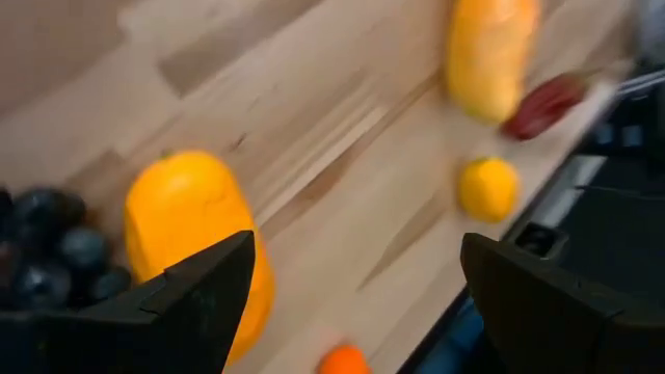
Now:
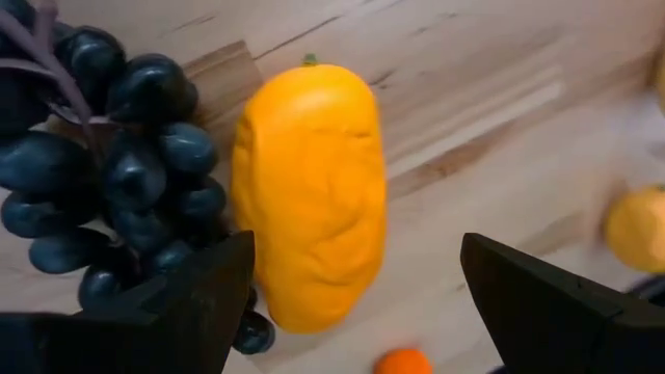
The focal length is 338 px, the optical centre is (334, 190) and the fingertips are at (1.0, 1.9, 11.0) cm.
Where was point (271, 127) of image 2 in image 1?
[148, 212]
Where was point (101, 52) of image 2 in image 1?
out of view
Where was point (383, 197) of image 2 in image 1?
[260, 238]
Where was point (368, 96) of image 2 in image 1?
[218, 168]
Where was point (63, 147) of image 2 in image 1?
out of view
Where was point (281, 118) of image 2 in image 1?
[153, 204]
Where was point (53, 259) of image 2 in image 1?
out of view
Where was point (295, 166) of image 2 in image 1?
[174, 236]
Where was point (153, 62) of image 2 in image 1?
[36, 193]
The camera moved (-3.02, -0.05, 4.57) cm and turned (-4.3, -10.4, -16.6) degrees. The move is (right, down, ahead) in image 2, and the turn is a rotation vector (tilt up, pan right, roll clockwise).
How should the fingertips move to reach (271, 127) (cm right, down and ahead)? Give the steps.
Same point in image 1: (148, 212)
Lens distortion: small
Without the rotation = (148, 212) rotated by (4.3, 10.4, 16.6) degrees = (225, 145)
Shift in x = 225 − 271 = -46 px
Pixels from centre = 225 − 334 = -109 px
Depth = (focal length × move right − pixels from centre × move ahead) ÷ shift = (338 × (-3.02) − (-109) × 4.57) ÷ (-46) = (-1020.76 − (-498.13)) ÷ (-46) = -522.63 ÷ (-46) = 11.4 cm
Right of the camera = (x − centre x) × depth ÷ focal length = (271 − 334) × 11.4 ÷ 338 = -2.1 cm
Down from the camera = (y − centre y) × depth ÷ focal length = (127 − 190) × 11.4 ÷ 338 = -2.1 cm
Offset = (right, down, depth) − fingertips = (-2.1, -2.1, 11.4) − (1.0, 1.9, 11.0) = (-3.1, -4.0, 0.4) cm
If I closed now, would that point be between the fingertips? no
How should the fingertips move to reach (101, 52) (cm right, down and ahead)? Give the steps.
Same point in image 1: out of view, so can't triangulate
Depth ≈ 9.1 cm
Right of the camera = (x − centre x) × depth ÷ focal length = (101 − 334) × 9.1 ÷ 338 = -6.3 cm
Down from the camera = (y − centre y) × depth ÷ focal length = (52 − 190) × 9.1 ÷ 338 = -3.7 cm
Offset = (right, down, depth) − fingertips = (-6.3, -3.7, 9.1) − (1.0, 1.9, 11.0) = (-7.3, -5.6, -1.9) cm
If I closed now, would that point be between the fingertips? no
